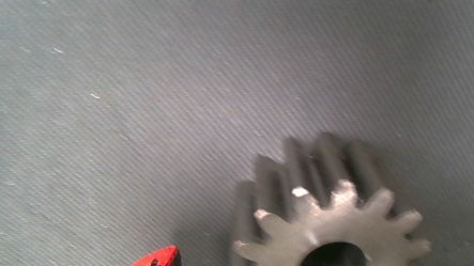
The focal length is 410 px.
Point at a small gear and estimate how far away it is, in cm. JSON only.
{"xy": [304, 264], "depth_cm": 9.4}
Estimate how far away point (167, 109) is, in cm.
9.4
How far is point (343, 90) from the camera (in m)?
0.10
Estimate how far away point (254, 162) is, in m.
0.10
